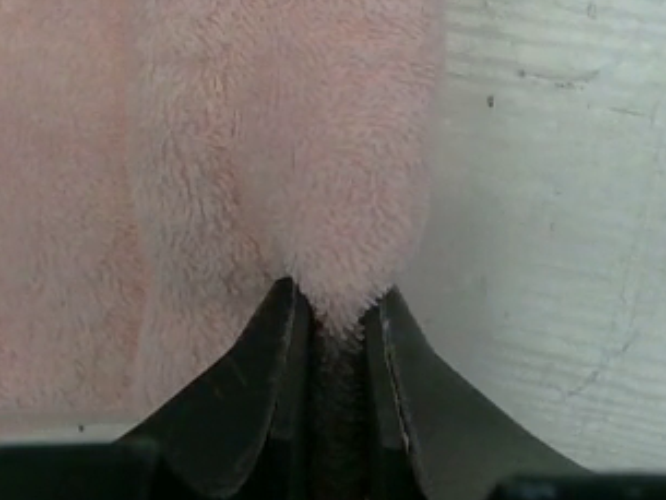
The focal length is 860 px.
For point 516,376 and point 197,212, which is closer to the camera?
point 197,212

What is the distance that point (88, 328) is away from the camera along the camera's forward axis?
0.552 feet

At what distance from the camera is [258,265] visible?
5.66 inches

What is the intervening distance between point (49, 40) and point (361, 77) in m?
0.066

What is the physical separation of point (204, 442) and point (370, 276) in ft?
0.175

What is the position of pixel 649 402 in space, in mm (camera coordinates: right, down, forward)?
(64, 31, 173)

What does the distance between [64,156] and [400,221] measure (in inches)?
2.80

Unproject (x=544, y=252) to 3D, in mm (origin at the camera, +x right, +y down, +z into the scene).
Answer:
(42, 0, 172)

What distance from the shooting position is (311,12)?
13.8 cm

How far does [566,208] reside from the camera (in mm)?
170

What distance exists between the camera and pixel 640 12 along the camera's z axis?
16.5 centimetres

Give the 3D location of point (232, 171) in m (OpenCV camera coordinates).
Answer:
(-0.017, -0.013, 0.144)

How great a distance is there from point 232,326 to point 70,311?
0.037 metres

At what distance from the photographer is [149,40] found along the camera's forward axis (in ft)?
0.492

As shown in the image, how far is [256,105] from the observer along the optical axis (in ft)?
0.462

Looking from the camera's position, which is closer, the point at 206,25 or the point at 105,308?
the point at 206,25

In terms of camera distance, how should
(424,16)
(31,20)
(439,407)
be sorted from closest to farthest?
(439,407) → (424,16) → (31,20)

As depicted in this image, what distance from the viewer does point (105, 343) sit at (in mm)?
169

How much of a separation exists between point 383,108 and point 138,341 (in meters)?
0.069

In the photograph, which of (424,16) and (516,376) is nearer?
(424,16)

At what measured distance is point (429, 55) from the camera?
0.464 feet

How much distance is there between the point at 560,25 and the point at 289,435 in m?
0.113

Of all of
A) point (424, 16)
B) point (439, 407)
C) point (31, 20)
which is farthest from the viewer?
point (31, 20)
